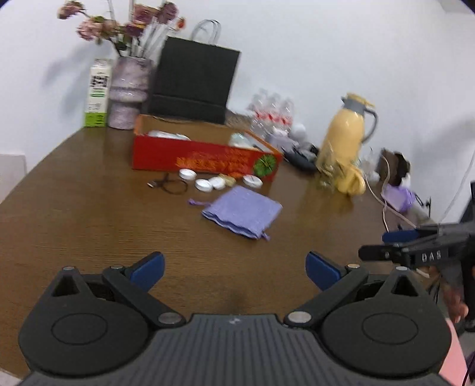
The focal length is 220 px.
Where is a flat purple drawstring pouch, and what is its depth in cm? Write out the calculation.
Location: (242, 212)
Opposite edges: (217, 199), (270, 224)
Size in the image = sqrt((270 - 217)^2 + (224 - 199)^2) = 59 px
Real size: about 9.9 cm
Depth = focal length * real size / size in the image = 220 * 9.9 / 59 = 36.9 cm
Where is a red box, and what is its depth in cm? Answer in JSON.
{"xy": [205, 157], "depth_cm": 43.7}
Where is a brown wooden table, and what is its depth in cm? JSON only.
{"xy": [89, 226], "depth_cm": 23.5}
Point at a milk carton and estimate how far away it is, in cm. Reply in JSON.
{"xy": [96, 95], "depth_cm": 55.2}
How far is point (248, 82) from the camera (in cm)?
77.4
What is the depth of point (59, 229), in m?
0.209
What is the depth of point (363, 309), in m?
0.056
